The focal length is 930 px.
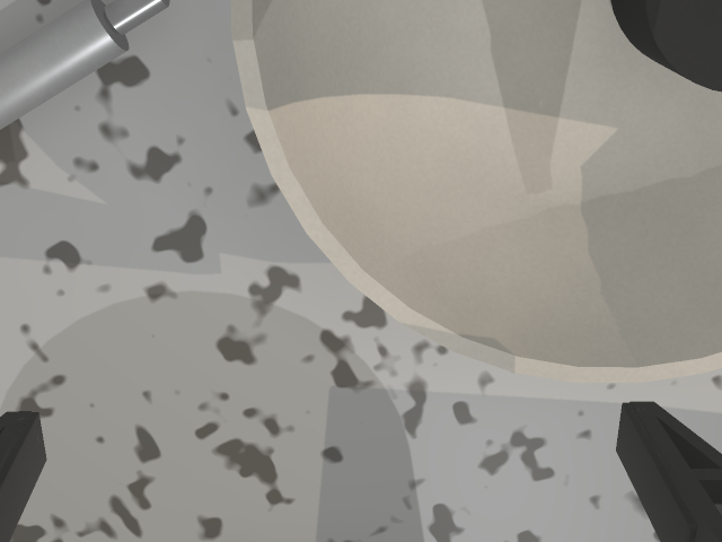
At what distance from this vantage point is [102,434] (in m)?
0.196

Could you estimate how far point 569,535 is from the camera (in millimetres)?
212

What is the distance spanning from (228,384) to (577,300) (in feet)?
0.241

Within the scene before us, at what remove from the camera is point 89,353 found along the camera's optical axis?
18.9cm

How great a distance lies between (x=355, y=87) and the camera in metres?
0.157

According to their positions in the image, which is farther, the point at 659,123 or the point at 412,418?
the point at 412,418

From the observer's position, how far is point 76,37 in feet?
0.507

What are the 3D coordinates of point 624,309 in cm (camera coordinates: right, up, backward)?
(4.6, -0.7, -16.5)

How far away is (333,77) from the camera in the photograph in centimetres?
15.2

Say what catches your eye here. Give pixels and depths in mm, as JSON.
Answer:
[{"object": "plug", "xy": [29, 73], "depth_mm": 156}]

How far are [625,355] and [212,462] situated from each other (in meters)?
0.091

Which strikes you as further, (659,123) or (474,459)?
(474,459)

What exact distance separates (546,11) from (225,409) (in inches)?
3.98

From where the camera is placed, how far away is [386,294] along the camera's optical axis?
5.89 inches

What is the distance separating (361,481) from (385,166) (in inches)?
3.05

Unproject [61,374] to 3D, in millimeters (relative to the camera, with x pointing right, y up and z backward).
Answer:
(-62, -21, -191)

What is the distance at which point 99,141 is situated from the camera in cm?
17.2
